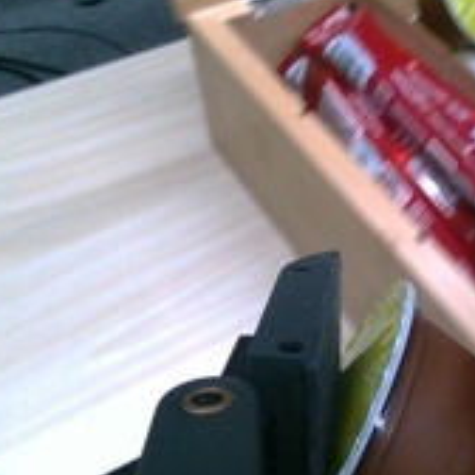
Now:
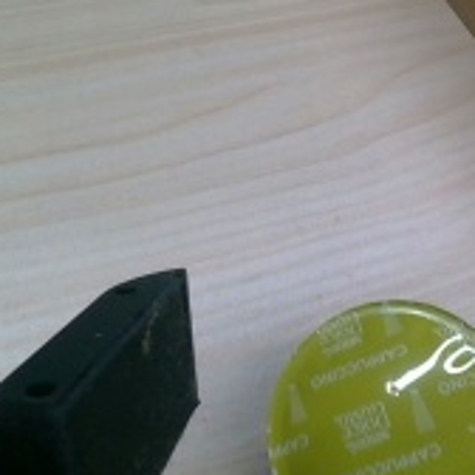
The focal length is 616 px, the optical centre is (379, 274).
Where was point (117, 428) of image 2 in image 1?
on the gripper
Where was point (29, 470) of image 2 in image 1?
on the gripper
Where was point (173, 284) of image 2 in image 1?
on the gripper
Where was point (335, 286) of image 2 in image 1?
out of view
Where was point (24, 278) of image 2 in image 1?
out of view
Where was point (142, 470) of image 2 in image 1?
on the gripper
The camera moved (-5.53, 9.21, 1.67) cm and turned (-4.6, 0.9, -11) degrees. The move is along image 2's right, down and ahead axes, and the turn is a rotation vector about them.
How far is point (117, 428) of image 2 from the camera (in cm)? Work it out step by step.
In image 1: it moves with the camera, so can't triangulate
Depth by eye ≈ 7.4 cm
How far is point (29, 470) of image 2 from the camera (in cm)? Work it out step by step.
In image 1: it moves with the camera, so can't triangulate
Depth by eye ≈ 6.5 cm
